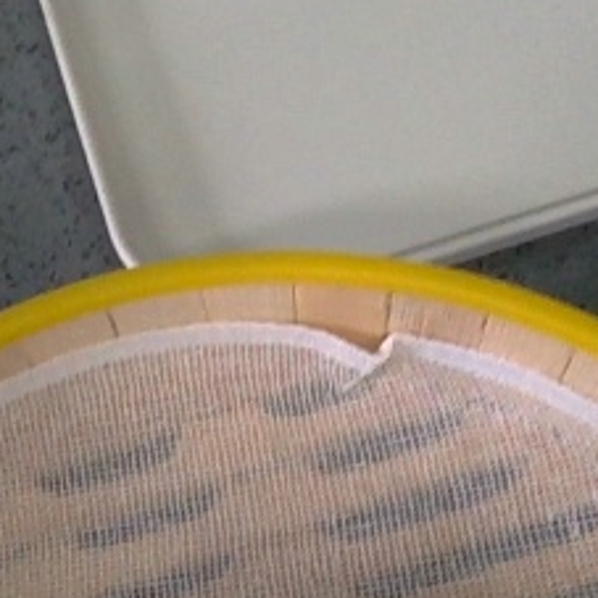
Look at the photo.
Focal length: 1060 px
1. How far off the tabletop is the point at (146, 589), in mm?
25
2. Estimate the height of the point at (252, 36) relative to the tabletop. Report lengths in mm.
0
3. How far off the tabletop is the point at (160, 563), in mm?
25
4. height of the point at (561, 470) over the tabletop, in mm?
30
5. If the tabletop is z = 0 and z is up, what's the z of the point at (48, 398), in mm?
42
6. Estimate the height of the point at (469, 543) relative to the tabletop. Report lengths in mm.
24
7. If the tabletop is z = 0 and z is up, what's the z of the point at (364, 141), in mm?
0
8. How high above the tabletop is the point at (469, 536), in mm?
24
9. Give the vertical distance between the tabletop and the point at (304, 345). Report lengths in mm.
42
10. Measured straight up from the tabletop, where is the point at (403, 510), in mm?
24
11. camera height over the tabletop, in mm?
224
